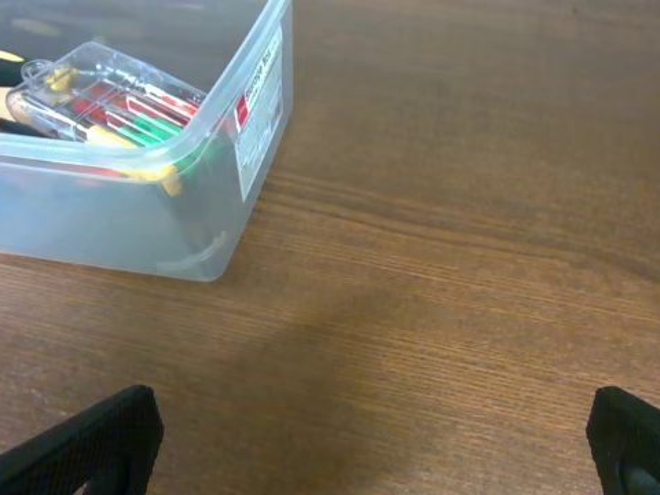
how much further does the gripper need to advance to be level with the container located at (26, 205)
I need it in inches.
4.5 inches

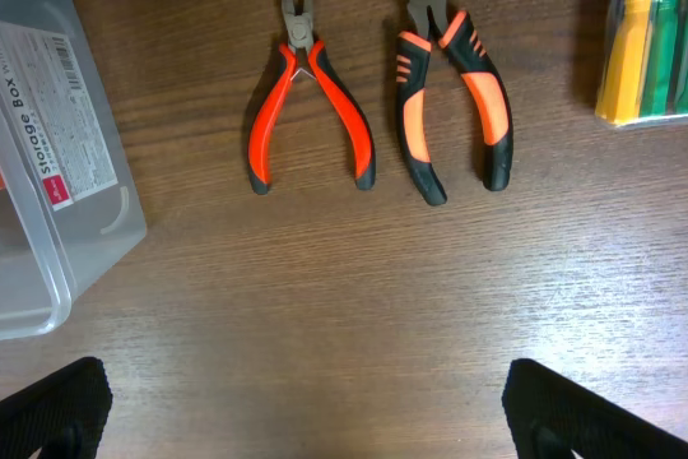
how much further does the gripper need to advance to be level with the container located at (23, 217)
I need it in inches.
3.3 inches

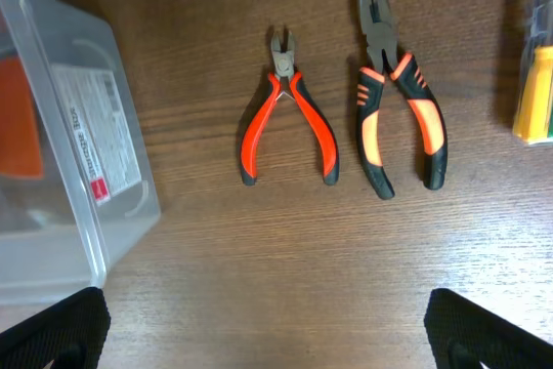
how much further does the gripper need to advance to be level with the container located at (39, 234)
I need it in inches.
7.7 inches

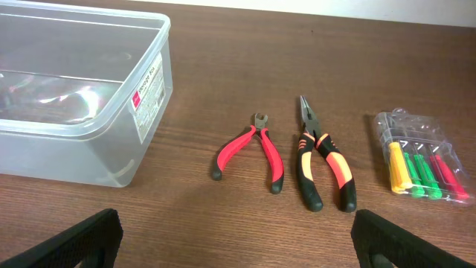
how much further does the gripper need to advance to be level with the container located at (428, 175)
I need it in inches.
5.3 inches

